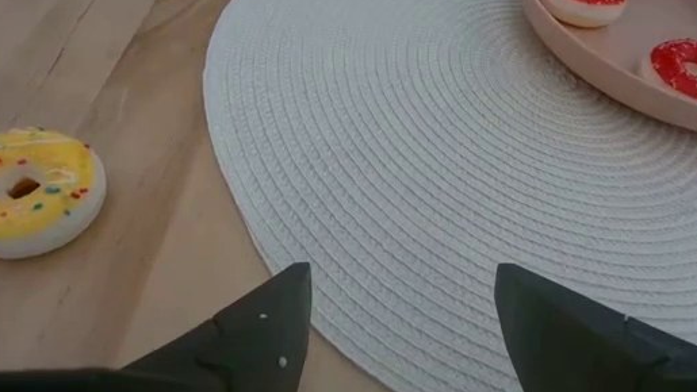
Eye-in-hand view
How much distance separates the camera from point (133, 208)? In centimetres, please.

Around 16.6cm

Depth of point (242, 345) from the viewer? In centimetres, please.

Around 6.5cm

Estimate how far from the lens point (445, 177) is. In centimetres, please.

Around 18.1cm

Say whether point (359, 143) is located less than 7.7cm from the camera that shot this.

No

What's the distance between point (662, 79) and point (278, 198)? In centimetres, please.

Around 18.7cm

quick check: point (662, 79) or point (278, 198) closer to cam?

Point (278, 198)

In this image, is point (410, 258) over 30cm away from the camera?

No

